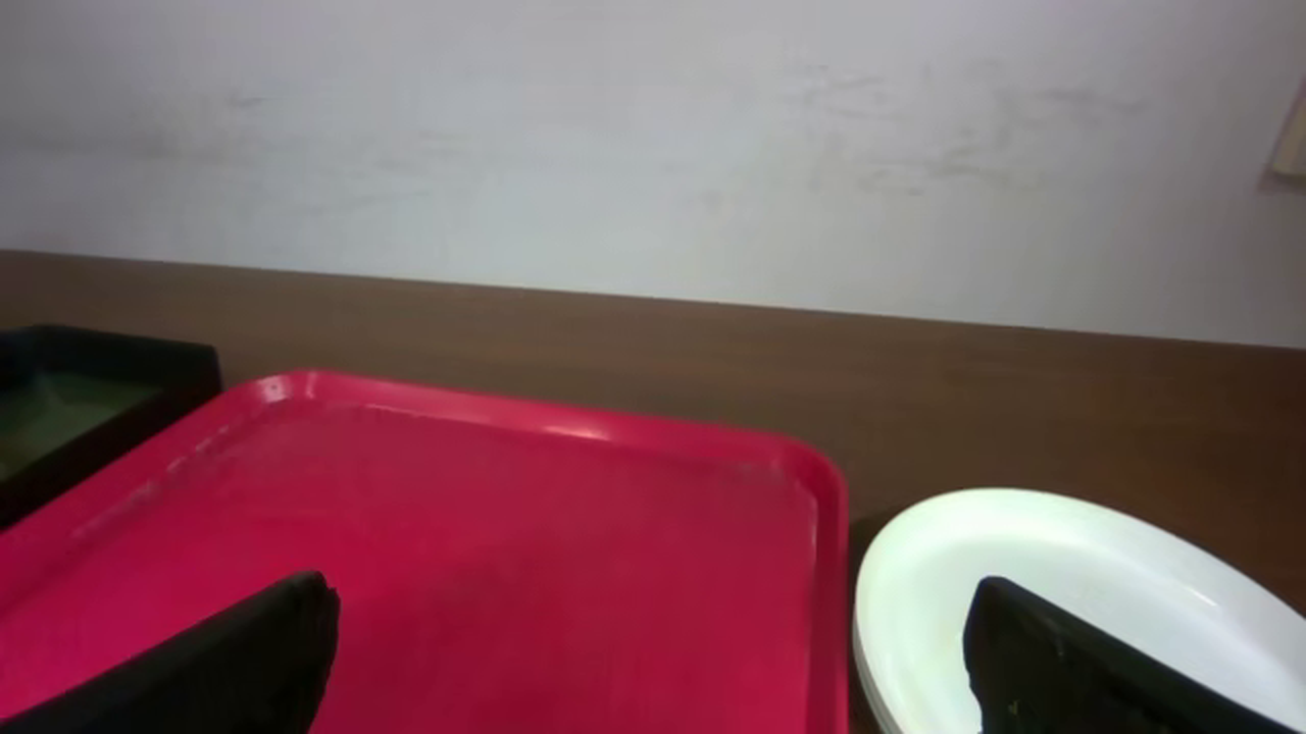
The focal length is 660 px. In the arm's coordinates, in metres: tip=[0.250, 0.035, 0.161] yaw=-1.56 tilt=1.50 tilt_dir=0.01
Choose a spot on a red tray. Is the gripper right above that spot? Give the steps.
Red tray: at (578, 559)
Spot straight below the gripper: below the picture
Offset right in the picture ~ -0.037 m
Offset up in the picture ~ 0.181 m
Picture right, in the arm's axes = (cos(yaw), sin(yaw)) = (cos(-1.56), sin(-1.56)) = (0.011, -1.000)
Picture up, in the arm's axes = (-sin(yaw), cos(yaw)) = (1.000, 0.011)
Move = offset right * picture right + offset up * picture up = -0.037 * (0.011, -1.000) + 0.181 * (1.000, 0.011) = (0.181, 0.039) m
New position = tip + move = (0.250, 0.035) + (0.181, 0.039) = (0.431, 0.074) m
Length of the move = sqrt(0.181**2 + 0.039**2) = 0.185 m
Lined up (within 0.02 m)? 0.185 >= 0.02, so no
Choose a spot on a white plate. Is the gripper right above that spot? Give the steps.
White plate: at (1109, 567)
Spot straight below the gripper: below the picture
Offset right in the picture ~ 0.218 m
Offset up in the picture ~ 0.164 m
Picture right, in the arm's axes = (cos(yaw), sin(yaw)) = (cos(-1.56), sin(-1.56)) = (0.011, -1.000)
Picture up, in the arm's axes = (-sin(yaw), cos(yaw)) = (1.000, 0.011)
Move = offset right * picture right + offset up * picture up = 0.218 * (0.011, -1.000) + 0.164 * (1.000, 0.011) = (0.166, -0.216) m
New position = tip + move = (0.250, 0.035) + (0.166, -0.216) = (0.416, -0.181) m
Length of the move = sqrt(0.166**2 + (-0.216)**2) = 0.272 m
Lined up (within 0.02 m)? 0.272 >= 0.02, so no
